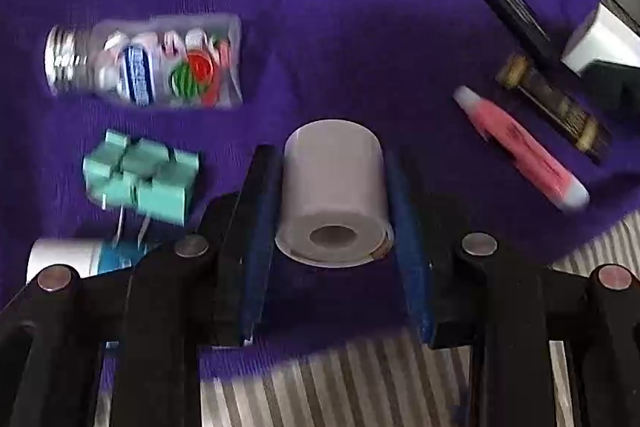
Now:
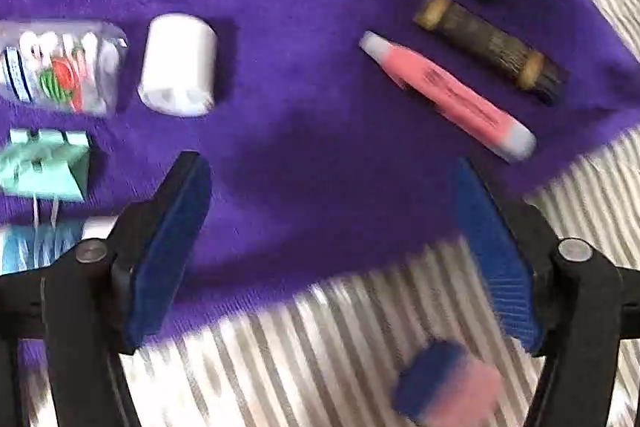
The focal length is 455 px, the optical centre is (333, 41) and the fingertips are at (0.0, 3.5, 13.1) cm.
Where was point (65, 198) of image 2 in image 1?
[161, 218]
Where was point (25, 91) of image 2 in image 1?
[146, 93]
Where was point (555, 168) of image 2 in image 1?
[598, 225]
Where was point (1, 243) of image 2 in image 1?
[93, 258]
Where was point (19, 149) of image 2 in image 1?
[124, 159]
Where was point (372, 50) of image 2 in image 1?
[463, 102]
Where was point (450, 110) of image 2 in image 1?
[526, 165]
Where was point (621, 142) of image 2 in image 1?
out of view
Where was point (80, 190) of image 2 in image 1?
[184, 211]
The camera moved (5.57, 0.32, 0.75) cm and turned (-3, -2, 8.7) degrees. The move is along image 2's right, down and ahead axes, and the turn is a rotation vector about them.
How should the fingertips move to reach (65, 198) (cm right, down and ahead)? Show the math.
Match in image 1: (161, 218)
Lens distortion: too large to triangulate
Estimated depth ≈ 15.3 cm
Right of the camera ≈ -10.8 cm
Down from the camera ≈ 6.4 cm
Offset = (right, down, depth) - fingertips = (-10.8, 6.4, 15.3) - (0.0, 3.5, 13.1) = (-10.8, 2.9, 2.2) cm
Is that point where the fingertips would close? no
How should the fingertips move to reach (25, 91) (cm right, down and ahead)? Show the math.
Match in image 1: (146, 93)
Lens distortion: too large to triangulate
Estimated depth ≈ 16.2 cm
Right of the camera ≈ -13.2 cm
Down from the camera ≈ 2.2 cm
Offset = (right, down, depth) - fingertips = (-13.2, 2.2, 16.2) - (0.0, 3.5, 13.1) = (-13.2, -1.3, 3.1) cm
Is that point where the fingertips would close? no
